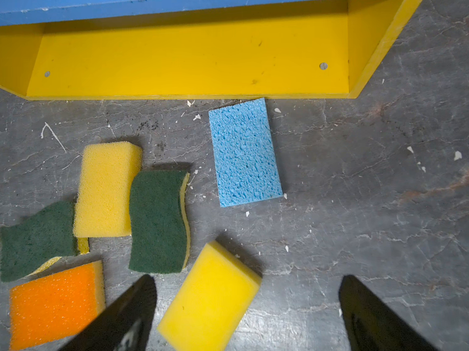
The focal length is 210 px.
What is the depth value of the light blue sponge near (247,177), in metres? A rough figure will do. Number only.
0.25

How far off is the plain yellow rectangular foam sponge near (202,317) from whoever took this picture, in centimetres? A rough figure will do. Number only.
22

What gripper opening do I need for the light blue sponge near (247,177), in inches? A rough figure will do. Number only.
3

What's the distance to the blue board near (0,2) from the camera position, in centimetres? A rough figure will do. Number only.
18

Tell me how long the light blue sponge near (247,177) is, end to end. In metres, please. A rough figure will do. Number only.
0.12

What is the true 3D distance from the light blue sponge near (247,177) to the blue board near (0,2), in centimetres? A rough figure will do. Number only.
27

